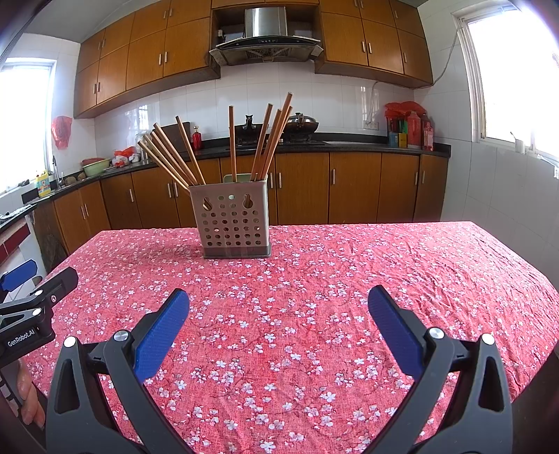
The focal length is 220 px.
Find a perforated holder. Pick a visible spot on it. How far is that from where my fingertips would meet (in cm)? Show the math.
Where the fingertips would meet: pixel (280, 286), depth ~ 12.9 cm
Perforated holder: pixel (230, 212), depth ~ 34.1 cm
Ahead = object depth - fingertip depth = 34.1 - 12.9 = 21.2 cm
Right of the fingertips ~ -8.0 cm
Down from the fingertips ~ -6.0 cm
Straight-line distance = sqrt(ahead**2 + right**2 + down**2) = sqrt(21.2**2 + (-8.0)**2 + (-6.0)**2) = 23.4 cm
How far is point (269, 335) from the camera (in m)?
0.221
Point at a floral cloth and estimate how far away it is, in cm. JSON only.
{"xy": [278, 360], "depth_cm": 19.0}
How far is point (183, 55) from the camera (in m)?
1.147
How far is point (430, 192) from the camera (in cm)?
147.3
